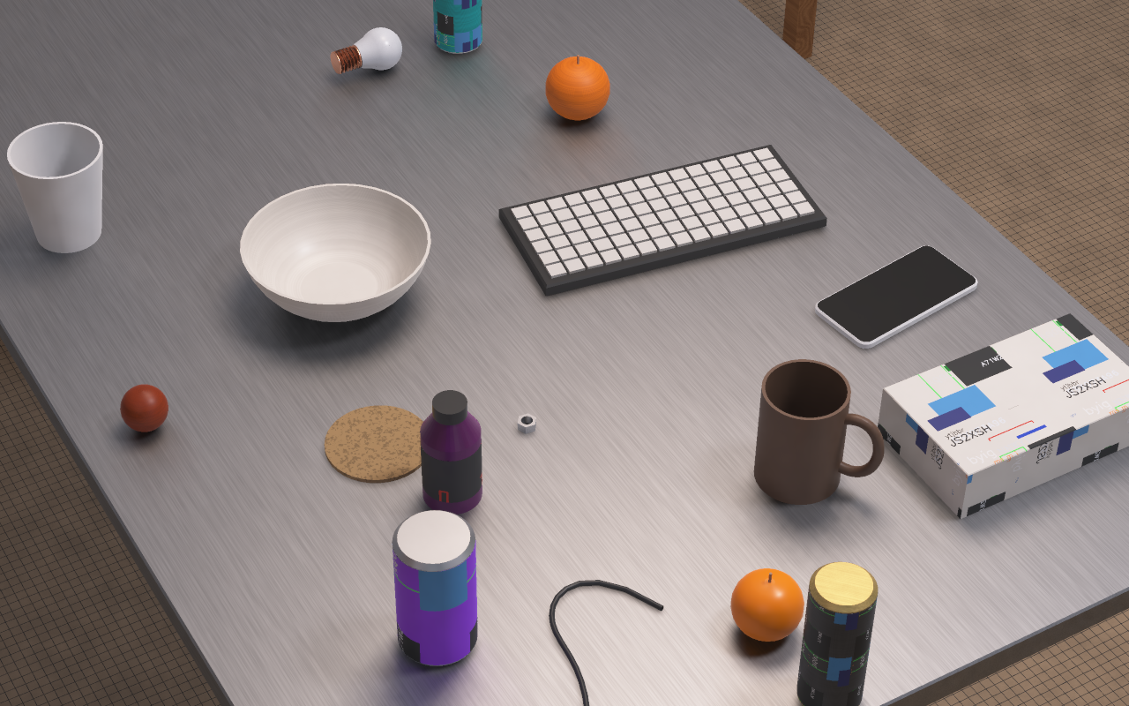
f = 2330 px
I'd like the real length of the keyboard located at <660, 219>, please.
I'd say 1.0 feet.
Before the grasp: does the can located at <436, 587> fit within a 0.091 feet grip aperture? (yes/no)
No.
